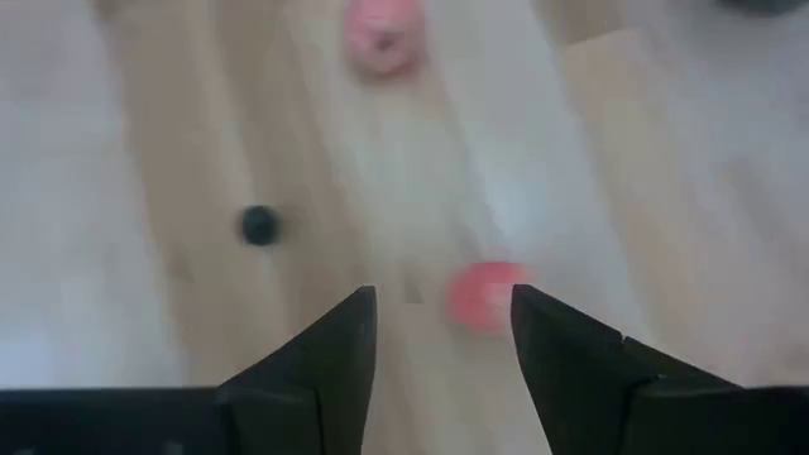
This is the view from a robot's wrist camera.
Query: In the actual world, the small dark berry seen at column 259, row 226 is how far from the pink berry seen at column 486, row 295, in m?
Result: Around 0.085 m.
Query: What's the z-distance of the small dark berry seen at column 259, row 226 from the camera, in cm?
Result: About 15.3 cm.
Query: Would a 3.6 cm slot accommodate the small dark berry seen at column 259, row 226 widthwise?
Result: Yes.
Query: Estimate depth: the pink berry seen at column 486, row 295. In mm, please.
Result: I'd say 133 mm.
